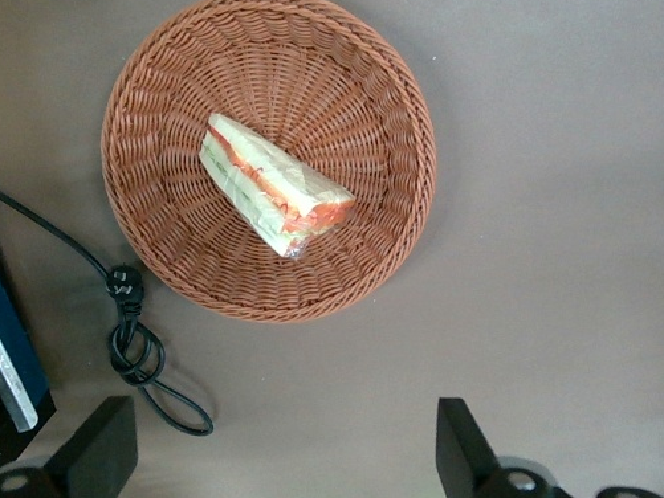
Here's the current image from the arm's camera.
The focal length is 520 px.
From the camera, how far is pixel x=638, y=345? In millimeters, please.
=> 561 millimeters
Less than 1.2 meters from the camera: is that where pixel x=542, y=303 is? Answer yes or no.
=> yes
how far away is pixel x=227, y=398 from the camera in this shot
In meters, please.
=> 0.598 meters
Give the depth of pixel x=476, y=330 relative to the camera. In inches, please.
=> 22.0 inches
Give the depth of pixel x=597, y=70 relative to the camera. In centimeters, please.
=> 46.0 centimeters
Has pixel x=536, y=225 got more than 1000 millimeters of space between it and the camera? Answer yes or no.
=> no
